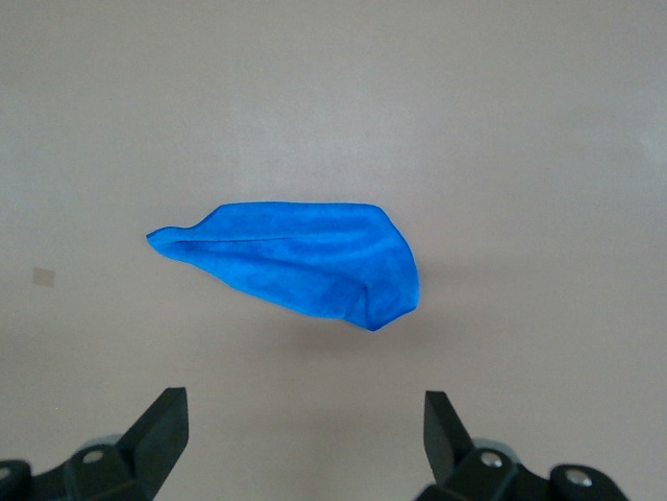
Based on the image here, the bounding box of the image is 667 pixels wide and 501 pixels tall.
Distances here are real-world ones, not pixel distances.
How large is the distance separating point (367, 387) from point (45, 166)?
53.2 cm

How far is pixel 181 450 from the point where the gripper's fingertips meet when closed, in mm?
50

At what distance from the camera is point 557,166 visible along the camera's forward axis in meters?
0.539

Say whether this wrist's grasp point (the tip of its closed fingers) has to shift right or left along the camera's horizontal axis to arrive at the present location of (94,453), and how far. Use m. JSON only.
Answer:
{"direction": "left", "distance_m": 0.053}

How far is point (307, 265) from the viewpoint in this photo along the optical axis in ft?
1.793

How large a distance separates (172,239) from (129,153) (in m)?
0.127

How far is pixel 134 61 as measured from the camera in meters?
0.521

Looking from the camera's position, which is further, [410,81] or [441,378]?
[441,378]

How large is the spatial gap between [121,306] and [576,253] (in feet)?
2.080

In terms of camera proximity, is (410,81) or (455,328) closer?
(410,81)

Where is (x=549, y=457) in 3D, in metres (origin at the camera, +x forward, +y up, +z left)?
(0.583, -0.300, -0.312)

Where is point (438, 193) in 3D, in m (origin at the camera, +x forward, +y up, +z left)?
(0.542, 0.079, -0.137)

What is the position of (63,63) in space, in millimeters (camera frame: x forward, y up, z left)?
(520, 246, 356)

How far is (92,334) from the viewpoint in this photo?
0.560 m

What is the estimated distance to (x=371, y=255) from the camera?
0.546 m

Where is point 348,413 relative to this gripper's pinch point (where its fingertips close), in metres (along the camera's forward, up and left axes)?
(0.411, -0.171, -0.029)

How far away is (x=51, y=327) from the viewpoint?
0.559 metres

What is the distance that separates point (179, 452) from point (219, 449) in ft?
1.647

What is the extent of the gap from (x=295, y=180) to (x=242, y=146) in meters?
0.083

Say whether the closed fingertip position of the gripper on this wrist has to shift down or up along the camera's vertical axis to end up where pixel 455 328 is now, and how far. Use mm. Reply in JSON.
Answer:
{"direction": "down", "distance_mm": 46}

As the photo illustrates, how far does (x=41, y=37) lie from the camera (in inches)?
20.35

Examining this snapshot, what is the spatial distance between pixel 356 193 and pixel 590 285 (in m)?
0.349

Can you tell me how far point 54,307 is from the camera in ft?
1.823

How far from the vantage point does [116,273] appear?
551mm

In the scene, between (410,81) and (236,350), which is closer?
(410,81)
